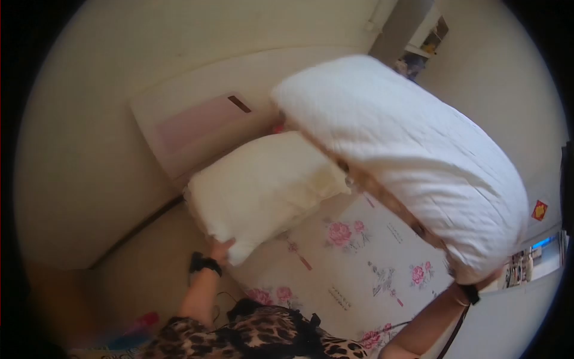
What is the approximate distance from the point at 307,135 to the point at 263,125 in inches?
28.21

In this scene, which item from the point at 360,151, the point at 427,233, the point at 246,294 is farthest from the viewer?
the point at 246,294

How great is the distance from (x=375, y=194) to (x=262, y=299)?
83.8cm

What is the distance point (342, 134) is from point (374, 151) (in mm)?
62

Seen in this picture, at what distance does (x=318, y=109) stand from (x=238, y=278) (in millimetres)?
882

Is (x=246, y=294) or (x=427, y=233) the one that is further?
(x=246, y=294)

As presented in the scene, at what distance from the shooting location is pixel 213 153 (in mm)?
819

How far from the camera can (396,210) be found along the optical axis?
249 mm

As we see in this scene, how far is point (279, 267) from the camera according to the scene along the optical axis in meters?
0.92

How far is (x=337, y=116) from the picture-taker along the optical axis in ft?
0.94

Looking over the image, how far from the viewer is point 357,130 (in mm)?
270

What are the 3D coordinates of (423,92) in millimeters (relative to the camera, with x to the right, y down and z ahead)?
(262, -196, 266)

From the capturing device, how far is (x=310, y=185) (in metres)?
0.73

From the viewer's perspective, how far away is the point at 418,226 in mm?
214

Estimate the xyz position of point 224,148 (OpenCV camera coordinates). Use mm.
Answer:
(-343, -200, 846)

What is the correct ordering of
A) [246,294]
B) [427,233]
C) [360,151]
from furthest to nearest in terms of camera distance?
1. [246,294]
2. [360,151]
3. [427,233]

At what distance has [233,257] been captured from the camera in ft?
1.89

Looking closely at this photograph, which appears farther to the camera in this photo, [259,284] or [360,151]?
[259,284]

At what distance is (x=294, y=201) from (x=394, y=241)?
0.86m

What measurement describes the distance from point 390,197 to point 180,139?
80.9cm

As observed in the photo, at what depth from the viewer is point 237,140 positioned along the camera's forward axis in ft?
2.91

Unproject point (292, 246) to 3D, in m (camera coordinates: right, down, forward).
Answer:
(-0.008, 0.312, 0.974)
